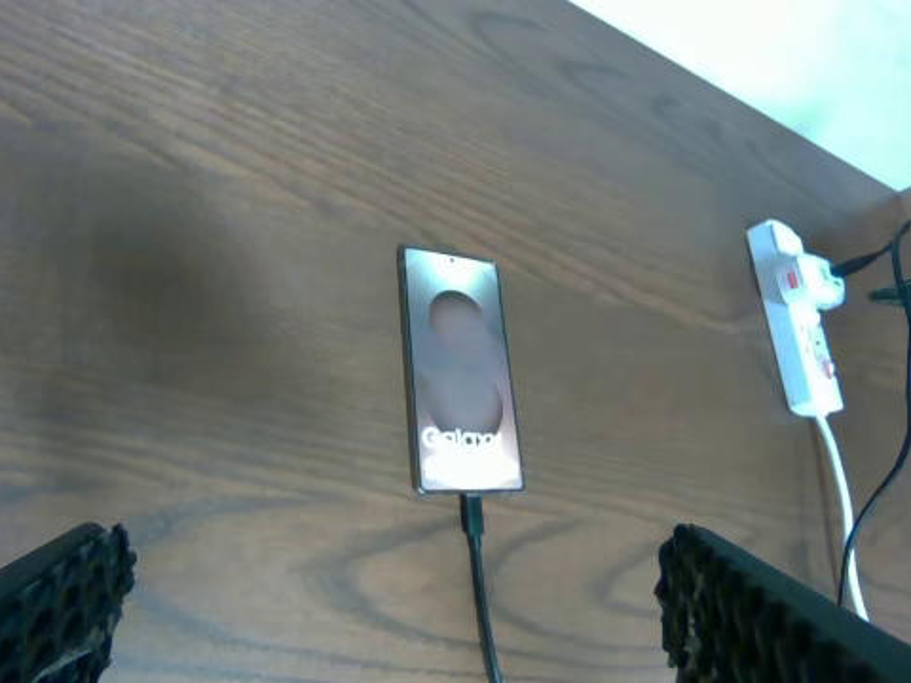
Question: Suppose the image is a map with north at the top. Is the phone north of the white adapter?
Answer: No.

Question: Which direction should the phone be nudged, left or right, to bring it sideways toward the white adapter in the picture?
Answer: Right.

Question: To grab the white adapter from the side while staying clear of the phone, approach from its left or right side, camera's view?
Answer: Right.

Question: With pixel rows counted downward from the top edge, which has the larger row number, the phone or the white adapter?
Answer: The phone.

